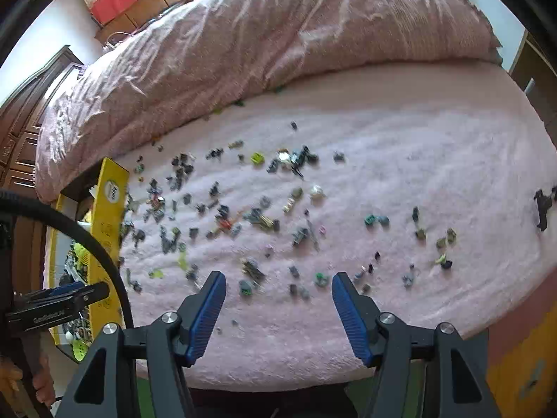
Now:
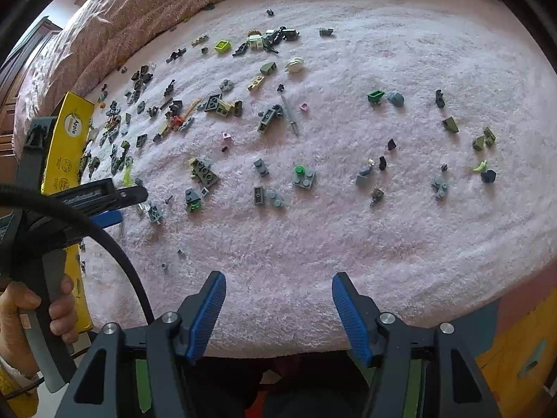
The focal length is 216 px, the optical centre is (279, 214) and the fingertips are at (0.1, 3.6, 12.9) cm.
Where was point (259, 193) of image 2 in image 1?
[293, 288]
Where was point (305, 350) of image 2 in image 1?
[318, 383]
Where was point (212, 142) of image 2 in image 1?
[258, 248]
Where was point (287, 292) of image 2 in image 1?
[309, 346]
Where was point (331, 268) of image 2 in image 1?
[338, 332]
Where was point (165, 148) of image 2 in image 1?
[218, 245]
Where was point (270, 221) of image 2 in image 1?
[299, 304]
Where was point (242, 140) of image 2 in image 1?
[280, 250]
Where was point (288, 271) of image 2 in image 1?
[310, 334]
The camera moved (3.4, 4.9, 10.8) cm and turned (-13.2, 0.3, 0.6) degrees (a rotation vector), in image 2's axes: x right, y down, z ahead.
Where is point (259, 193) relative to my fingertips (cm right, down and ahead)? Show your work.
Match in image 1: (293, 288)
Lens distortion: too large to triangulate
Estimated depth ≈ 18.1 cm
Right of the camera = (x − centre x) × depth ÷ focal length = (259 − 279) × 18.1 ÷ 216 = -1.7 cm
Down from the camera = (y − centre y) × depth ÷ focal length = (193 − 214) × 18.1 ÷ 216 = -1.8 cm
From the fingertips = (right, down, depth) − fingertips = (-1.7, -1.8, 18.1) − (0.1, 3.6, 12.9) = (-1.8, -5.4, 5.2) cm
Would closing now pinch that exact spot? no
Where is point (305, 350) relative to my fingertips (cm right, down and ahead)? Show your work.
Match in image 1: (318, 383)
Lens distortion: too large to triangulate
Estimated depth ≈ 17.2 cm
Right of the camera ≈ 2.4 cm
Down from the camera ≈ 12.7 cm
From the fingertips = (right, down, depth) − fingertips = (2.4, 12.7, 17.2) − (0.1, 3.6, 12.9) = (2.3, 9.1, 4.3) cm
Would closing now pinch that exact spot? no
